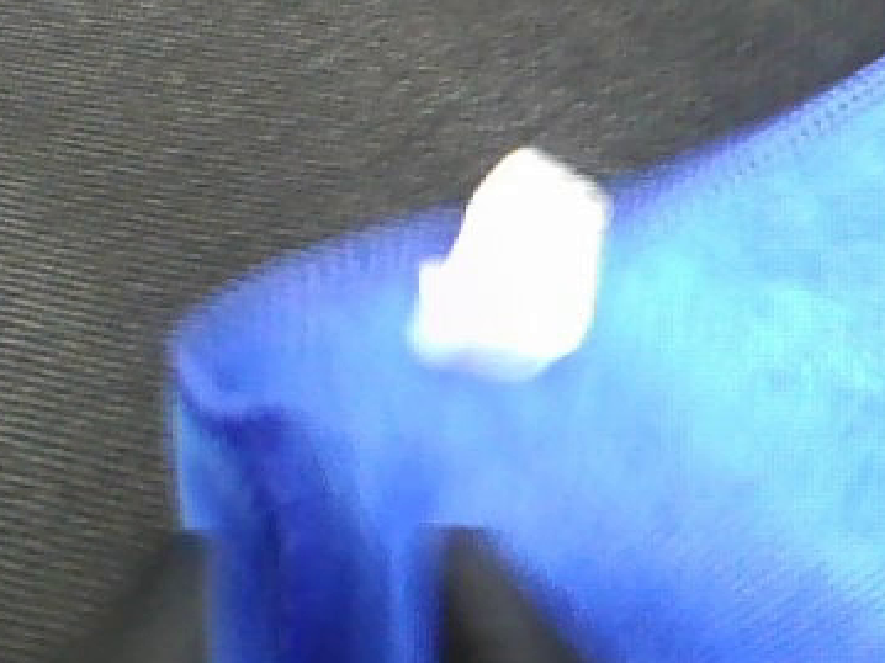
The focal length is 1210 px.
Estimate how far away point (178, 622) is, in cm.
9.5
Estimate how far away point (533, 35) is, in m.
0.218
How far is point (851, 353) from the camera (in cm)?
16.3
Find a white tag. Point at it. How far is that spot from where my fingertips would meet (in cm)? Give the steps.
Where the fingertips would meet: pixel (315, 618), depth ≈ 12.1 cm
White tag: pixel (516, 267), depth ≈ 17.1 cm
Forward = object depth - fingertip depth = 17.1 - 12.1 = 5.0 cm
Right of the fingertips ≈ 2.8 cm
Down from the fingertips ≈ -3.6 cm
Total distance = sqrt(forward^2 + right^2 + down^2) = sqrt(5.0^2 + 2.8^2 + (-3.6)^2) = 6.8 cm
